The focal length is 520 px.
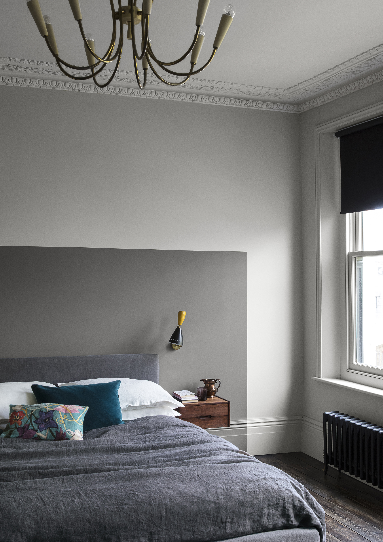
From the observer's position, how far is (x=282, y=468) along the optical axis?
4.32 m

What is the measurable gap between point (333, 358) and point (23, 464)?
9.48 feet

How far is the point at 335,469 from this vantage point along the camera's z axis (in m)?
4.32

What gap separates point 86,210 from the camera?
4.28 meters

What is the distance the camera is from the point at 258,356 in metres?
4.72

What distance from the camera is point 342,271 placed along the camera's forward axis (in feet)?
15.2

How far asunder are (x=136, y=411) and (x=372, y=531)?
5.69 ft

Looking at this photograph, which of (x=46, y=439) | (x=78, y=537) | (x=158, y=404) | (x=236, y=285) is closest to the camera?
(x=78, y=537)

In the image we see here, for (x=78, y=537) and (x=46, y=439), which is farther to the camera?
(x=46, y=439)

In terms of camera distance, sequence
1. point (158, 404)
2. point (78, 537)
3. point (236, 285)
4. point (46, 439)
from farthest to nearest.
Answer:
point (236, 285), point (158, 404), point (46, 439), point (78, 537)

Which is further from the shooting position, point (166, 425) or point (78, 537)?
point (166, 425)

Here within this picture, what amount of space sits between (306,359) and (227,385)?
2.62 feet

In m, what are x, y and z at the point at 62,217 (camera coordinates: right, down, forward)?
(-1.04, -0.43, 4.22)

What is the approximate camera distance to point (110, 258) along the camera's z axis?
14.2 feet

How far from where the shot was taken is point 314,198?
4.73 metres

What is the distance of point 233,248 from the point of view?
4.68 meters

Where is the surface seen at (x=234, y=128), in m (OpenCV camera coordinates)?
(0.38, -1.27, 4.73)

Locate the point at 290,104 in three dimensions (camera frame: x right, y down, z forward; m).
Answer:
(0.92, -1.54, 4.88)

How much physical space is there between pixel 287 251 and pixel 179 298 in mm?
1134

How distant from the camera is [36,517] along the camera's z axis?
2.15 m

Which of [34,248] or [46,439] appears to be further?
[34,248]

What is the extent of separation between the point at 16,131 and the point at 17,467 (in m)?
2.64

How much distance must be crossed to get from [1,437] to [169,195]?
2.35m
